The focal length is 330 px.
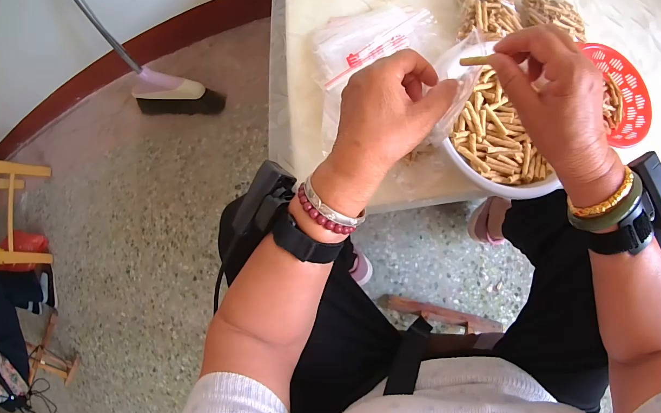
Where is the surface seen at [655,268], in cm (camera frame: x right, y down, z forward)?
(25.8, 5.2, 16.9)

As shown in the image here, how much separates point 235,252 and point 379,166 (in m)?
0.167

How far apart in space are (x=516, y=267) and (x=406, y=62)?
2.387 feet

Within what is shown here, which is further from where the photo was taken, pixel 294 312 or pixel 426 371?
pixel 426 371

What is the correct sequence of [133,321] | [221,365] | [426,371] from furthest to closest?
[133,321], [426,371], [221,365]

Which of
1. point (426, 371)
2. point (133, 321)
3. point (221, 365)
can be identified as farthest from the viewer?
point (133, 321)

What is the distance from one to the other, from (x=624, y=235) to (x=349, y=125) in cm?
23.3

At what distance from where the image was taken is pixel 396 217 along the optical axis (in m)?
0.845

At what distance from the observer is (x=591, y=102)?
0.163m

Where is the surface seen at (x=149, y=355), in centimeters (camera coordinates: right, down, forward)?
(-65.9, 50.3, 95.7)

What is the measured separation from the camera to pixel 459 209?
2.663ft

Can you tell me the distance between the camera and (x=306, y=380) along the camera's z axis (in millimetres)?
373

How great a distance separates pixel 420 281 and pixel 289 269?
2.016ft

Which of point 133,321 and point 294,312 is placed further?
point 133,321

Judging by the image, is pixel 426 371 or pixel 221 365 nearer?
pixel 221 365

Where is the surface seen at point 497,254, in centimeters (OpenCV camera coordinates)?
(43.3, 12.9, 78.7)

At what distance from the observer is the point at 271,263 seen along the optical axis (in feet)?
0.927

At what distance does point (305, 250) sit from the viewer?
271mm

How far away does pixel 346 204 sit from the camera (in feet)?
0.857

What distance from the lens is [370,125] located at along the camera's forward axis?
9.30 inches

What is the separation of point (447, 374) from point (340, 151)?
0.267 metres

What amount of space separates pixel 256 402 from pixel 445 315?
65.1 cm

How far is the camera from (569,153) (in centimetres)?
18.1
